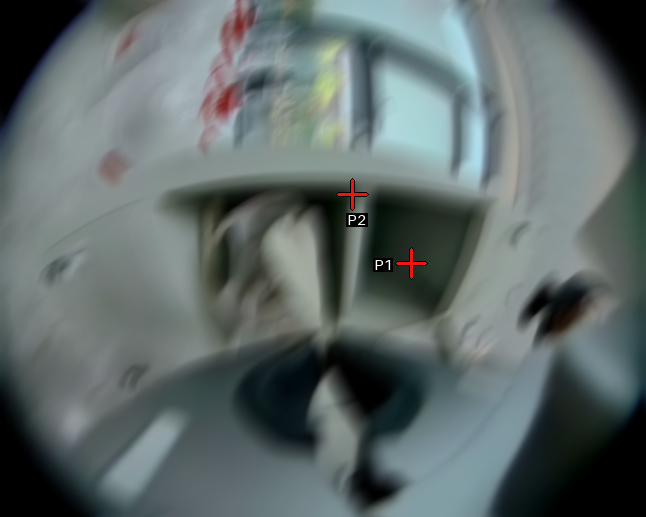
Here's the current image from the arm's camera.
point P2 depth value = 17.5 cm
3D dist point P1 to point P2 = 32.7 cm
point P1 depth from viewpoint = 40.3 cm
